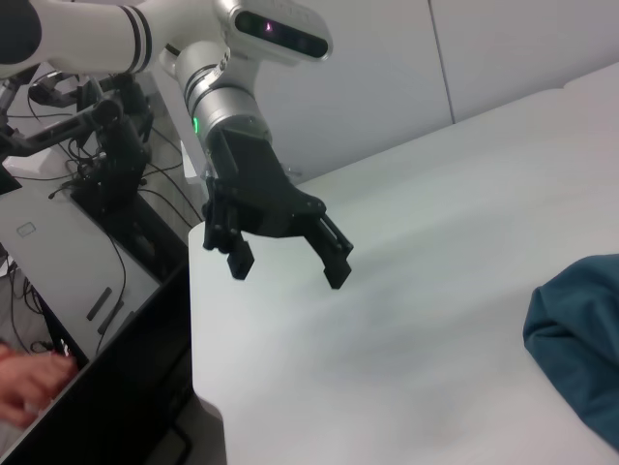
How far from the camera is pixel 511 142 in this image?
76.6 centimetres

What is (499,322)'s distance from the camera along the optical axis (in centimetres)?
47.7

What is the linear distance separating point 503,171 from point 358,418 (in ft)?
1.28

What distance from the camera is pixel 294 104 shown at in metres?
0.85

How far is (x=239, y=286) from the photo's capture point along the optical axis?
666mm

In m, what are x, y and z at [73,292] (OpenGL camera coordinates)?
(-0.742, -0.175, -1.811)

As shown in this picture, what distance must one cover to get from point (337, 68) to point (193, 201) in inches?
50.11

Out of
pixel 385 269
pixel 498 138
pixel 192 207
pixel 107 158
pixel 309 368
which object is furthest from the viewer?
pixel 192 207

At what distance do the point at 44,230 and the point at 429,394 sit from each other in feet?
5.23

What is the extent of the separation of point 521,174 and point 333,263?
0.34 metres

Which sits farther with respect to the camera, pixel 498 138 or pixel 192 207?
pixel 192 207

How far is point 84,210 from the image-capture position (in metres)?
1.78

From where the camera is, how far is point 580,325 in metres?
0.43

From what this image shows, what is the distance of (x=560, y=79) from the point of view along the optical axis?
0.91 metres

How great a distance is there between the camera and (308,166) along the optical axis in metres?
0.90

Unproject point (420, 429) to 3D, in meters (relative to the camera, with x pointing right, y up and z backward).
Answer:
(0.073, -0.135, -0.409)

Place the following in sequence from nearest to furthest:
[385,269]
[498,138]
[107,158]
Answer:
1. [385,269]
2. [498,138]
3. [107,158]

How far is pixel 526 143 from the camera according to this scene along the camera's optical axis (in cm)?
74.9

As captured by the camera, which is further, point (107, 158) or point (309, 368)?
point (107, 158)

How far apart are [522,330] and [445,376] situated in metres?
0.07

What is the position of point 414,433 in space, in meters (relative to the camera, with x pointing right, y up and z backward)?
(0.069, -0.137, -0.408)

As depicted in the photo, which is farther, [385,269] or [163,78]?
[163,78]

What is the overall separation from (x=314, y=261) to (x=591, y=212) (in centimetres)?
28.6
